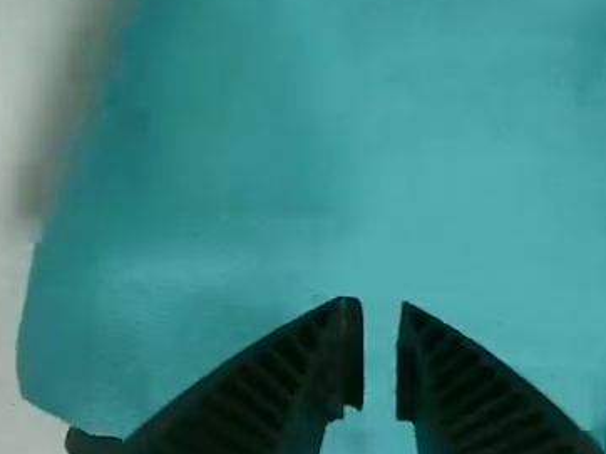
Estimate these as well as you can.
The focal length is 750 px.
- spatial distance the teal shirt located at (491, 116) to the surface at (261, 444) (centimetres): 11.3
- the surface at (554, 108) vs the surface at (235, 421) nearer: surface at (235, 421)
- true distance the surface at (554, 108) to the surface at (235, 421) (centimetres): 12.1
- the teal shirt located at (491, 116) distance from viewpoint (centimetres): 18.2
